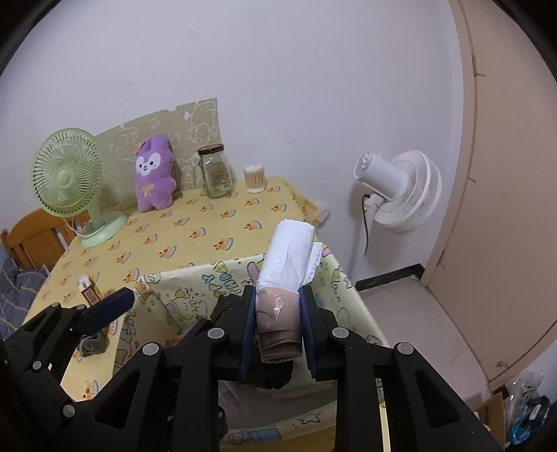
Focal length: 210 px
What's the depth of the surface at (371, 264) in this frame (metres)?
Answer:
1.020
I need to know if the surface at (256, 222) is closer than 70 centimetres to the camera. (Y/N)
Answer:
Y.
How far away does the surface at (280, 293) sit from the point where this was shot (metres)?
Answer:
0.107
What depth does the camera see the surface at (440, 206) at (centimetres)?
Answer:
86.5
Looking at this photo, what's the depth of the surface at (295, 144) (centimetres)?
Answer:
63.2
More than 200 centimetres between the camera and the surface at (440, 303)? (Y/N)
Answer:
N.
